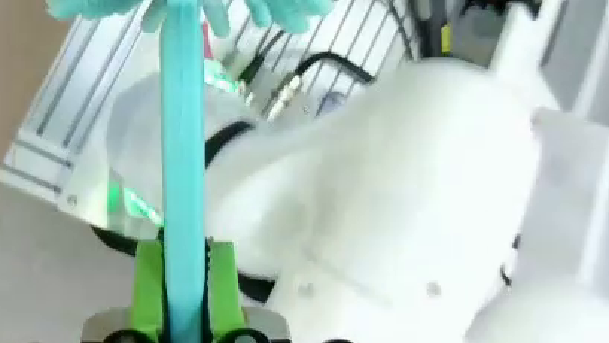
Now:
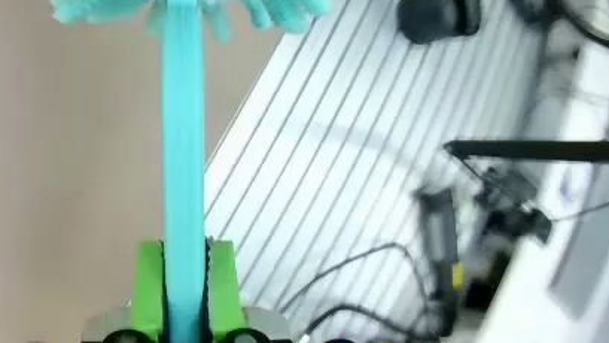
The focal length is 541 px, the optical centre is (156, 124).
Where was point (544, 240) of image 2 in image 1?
[534, 11]
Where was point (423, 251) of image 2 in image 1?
[408, 8]
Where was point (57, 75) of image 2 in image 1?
out of view
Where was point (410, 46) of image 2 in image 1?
out of view
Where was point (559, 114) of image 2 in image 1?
out of view
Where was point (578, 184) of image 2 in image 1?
out of view
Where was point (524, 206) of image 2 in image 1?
out of view
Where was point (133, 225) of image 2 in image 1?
out of view
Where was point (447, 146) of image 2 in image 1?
out of view
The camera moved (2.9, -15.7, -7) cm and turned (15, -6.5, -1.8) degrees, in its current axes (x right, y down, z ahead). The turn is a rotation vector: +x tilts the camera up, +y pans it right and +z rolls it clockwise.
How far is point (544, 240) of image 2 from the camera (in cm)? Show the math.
In image 1: (534, 11)
Lens distortion: too large to triangulate
Depth ≈ 64.6 cm
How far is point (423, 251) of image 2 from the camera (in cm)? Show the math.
In image 1: (408, 8)
Lens distortion: too large to triangulate
Depth ≈ 71.9 cm
